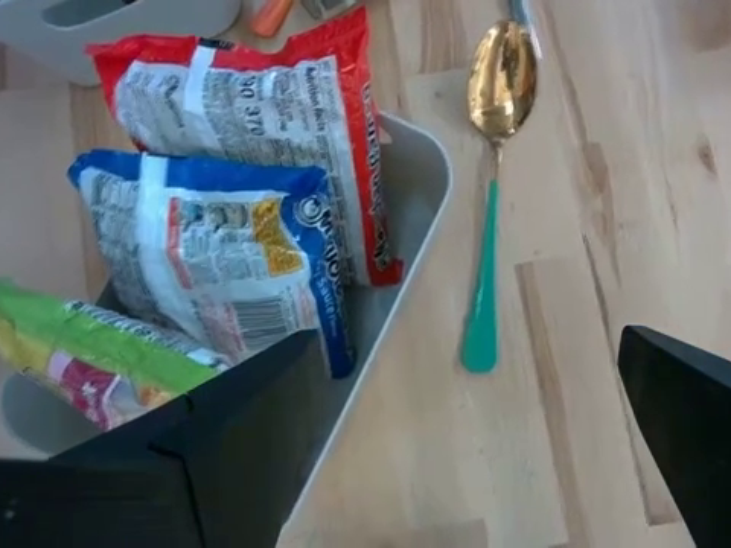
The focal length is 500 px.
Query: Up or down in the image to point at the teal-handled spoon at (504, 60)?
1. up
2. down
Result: 1. up
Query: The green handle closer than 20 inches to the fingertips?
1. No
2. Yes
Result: 2. Yes
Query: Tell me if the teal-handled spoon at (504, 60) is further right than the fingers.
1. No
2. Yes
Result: 2. Yes
